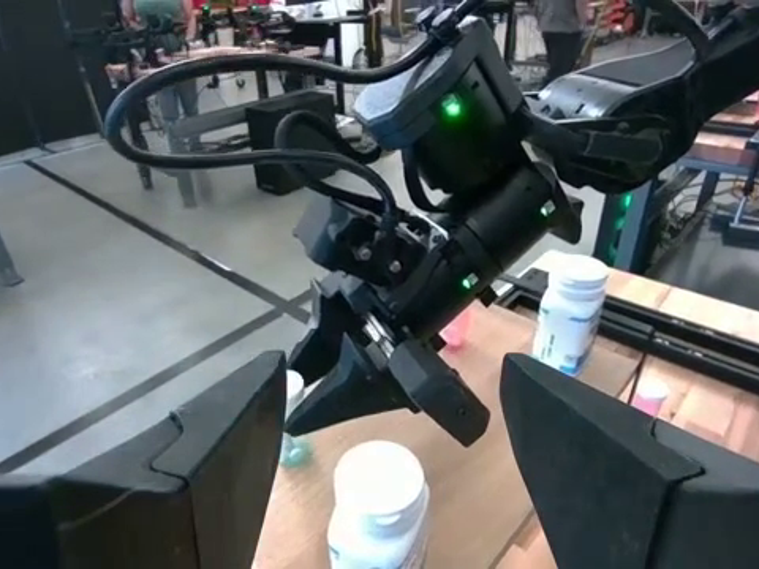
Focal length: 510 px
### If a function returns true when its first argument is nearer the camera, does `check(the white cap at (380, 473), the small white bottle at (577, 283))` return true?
Yes.

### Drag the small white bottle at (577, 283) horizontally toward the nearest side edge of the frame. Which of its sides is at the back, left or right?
Left.

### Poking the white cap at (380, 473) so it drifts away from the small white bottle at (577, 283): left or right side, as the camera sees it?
Right.

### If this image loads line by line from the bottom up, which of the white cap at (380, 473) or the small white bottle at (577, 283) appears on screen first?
The white cap.

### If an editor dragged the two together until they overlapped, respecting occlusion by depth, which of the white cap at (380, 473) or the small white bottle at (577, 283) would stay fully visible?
The white cap.

